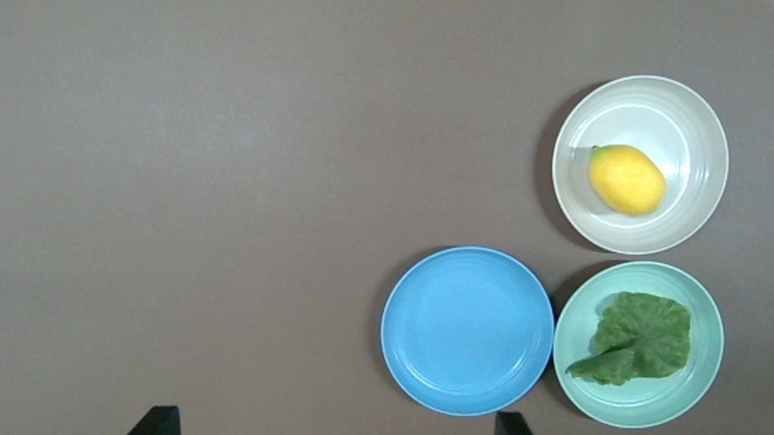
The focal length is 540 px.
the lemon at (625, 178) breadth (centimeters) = 6.2
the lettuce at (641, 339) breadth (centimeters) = 11.1
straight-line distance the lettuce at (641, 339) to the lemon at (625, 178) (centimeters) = 19.5
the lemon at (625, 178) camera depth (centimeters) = 57.3
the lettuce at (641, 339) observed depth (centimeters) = 62.4
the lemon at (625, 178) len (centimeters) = 9.5
